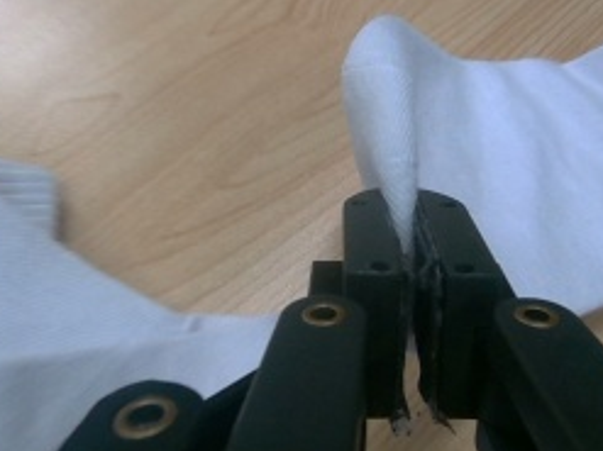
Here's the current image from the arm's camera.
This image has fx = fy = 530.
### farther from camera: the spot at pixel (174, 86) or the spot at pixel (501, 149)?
the spot at pixel (174, 86)

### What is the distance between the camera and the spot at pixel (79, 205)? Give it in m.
0.157 meters

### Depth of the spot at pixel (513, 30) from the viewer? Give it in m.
0.185 meters

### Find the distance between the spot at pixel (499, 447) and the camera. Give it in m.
0.072 meters

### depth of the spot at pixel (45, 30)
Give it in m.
0.191 meters

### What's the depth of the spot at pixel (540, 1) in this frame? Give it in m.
0.192 meters

